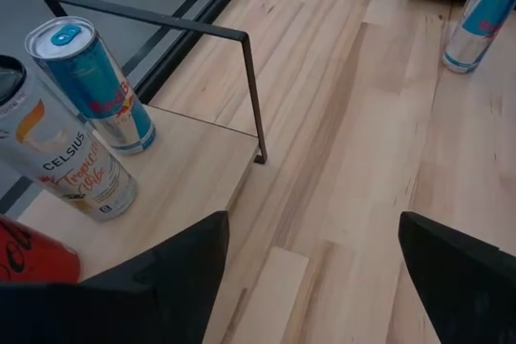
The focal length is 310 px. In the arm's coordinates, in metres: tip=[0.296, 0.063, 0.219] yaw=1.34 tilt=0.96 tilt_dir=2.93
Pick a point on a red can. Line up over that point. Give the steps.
Red can: pixel (28, 257)
Going straight down, the gripper lands at: (309, 330)
Offset right in the picture ≈ -0.206 m
Offset up in the picture ≈ 0.030 m
Picture right, in the arm's axes = (cos(yaw), sin(yaw)) = (cos(1.34), sin(1.34)) = (0.229, 0.973)
Picture up, in the arm's axes = (-sin(yaw), cos(yaw)) = (-0.973, 0.229)
Move = offset right × picture right + offset up × picture up = -0.206 × (0.229, 0.973) + 0.030 × (-0.973, 0.229) = (-0.076, -0.194) m
New position = tip + move = (0.296, 0.063) + (-0.076, -0.194) = (0.220, -0.131) m
Length of the move = √((-0.076)² + (-0.194)²) = 0.208 m
Lined up to begin with (within 0.02 m)? 0.208 ≥ 0.02, so no
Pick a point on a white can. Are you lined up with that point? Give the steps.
White can: pixel (38, 139)
Going straight down, the gripper lands at: (309, 330)
Offset right in the picture ≈ -0.184 m
Offset up in the picture ≈ 0.090 m
Picture right, in the arm's axes = (cos(yaw), sin(yaw)) = (cos(1.34), sin(1.34)) = (0.229, 0.973)
Picture up, in the arm's axes = (-sin(yaw), cos(yaw)) = (-0.973, 0.229)
Move = offset right × picture right + offset up × picture up = -0.184 × (0.229, 0.973) + 0.090 × (-0.973, 0.229) = (-0.130, -0.158) m
New position = tip + move = (0.296, 0.063) + (-0.130, -0.158) = (0.166, -0.095) m
Length of the move = √((-0.130)² + (-0.158)²) = 0.205 m
Lined up (within 0.02 m)? 0.205 ≥ 0.02, so no
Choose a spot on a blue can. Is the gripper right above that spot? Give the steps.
Blue can: pixel (64, 44)
Going straight down, the gripper lands at: (309, 330)
Offset right in the picture ≈ -0.192 m
Offset up in the picture ≈ 0.175 m
Picture right, in the arm's axes = (cos(yaw), sin(yaw)) = (cos(1.34), sin(1.34)) = (0.229, 0.973)
Picture up, in the arm's axes = (-sin(yaw), cos(yaw)) = (-0.973, 0.229)
Move = offset right × picture right + offset up × picture up = -0.192 × (0.229, 0.973) + 0.175 × (-0.973, 0.229) = (-0.214, -0.147) m
New position = tip + move = (0.296, 0.063) + (-0.214, -0.147) = (0.082, -0.084) m
Length of the move = √((-0.214)² + (-0.147)²) = 0.260 m
Lined up (within 0.02 m)? 0.260 ≥ 0.02, so no
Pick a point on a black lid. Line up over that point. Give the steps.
Black lid: pixel (5, 68)
Going straight down, the gripper lands at: (309, 330)
Offset right in the picture ≈ -0.196 m
Offset up in the picture ≈ 0.120 m
Picture right, in the arm's axes = (cos(yaw), sin(yaw)) = (cos(1.34), sin(1.34)) = (0.229, 0.973)
Picture up, in the arm's axes = (-sin(yaw), cos(yaw)) = (-0.973, 0.229)
Move = offset right × picture right + offset up × picture up = -0.196 × (0.229, 0.973) + 0.120 × (-0.973, 0.229) = (-0.162, -0.163) m
New position = tip + move = (0.296, 0.063) + (-0.162, -0.163) = (0.134, -0.100) m
Length of the move = √((-0.162)² + (-0.163)²) = 0.230 m
Lined up to begin with (within 0.02 m)? 0.230 ≥ 0.02, so no
